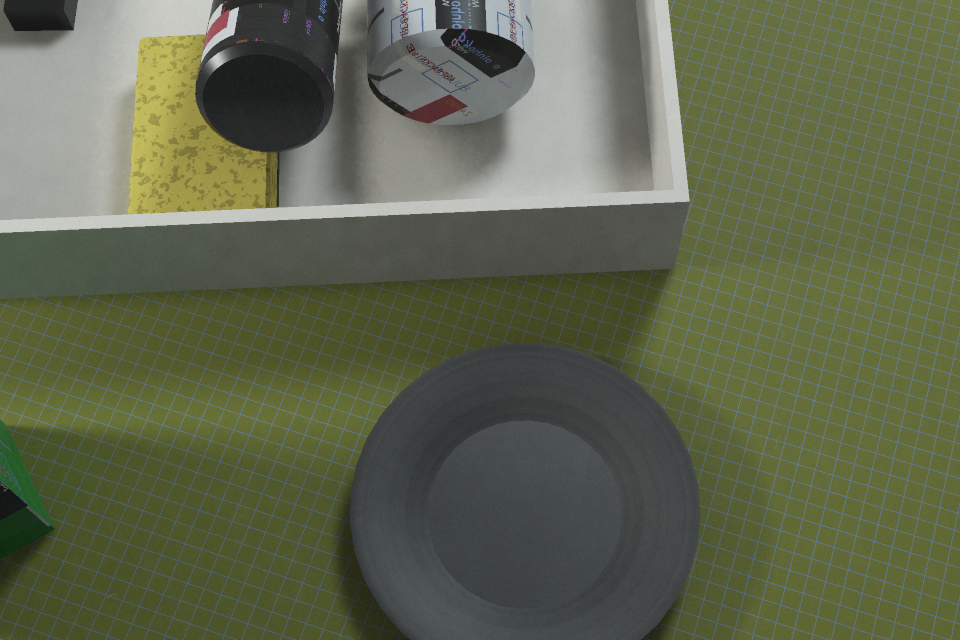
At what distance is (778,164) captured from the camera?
0.780 metres

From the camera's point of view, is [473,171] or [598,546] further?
[473,171]

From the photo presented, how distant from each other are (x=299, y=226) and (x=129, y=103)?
17.0cm

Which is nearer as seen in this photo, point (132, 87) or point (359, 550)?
point (359, 550)

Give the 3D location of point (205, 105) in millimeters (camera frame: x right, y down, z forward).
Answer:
(-132, -103, 687)

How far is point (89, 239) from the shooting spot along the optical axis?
701 millimetres

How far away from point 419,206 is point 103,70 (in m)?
0.237

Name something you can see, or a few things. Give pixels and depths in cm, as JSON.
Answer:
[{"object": "plate", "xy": [525, 501], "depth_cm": 70.4}]

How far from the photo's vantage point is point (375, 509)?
69.4 cm

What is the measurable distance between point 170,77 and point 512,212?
8.45 inches

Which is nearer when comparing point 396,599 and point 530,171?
point 396,599

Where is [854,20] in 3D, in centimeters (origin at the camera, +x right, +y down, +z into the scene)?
(21.4, -17.1, 81.6)

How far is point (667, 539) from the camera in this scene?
0.685 m

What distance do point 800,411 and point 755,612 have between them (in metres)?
0.106

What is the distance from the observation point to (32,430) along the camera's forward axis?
28.74 inches

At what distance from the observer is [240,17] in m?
0.683

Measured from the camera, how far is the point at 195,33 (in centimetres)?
82.1

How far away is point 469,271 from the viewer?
751mm
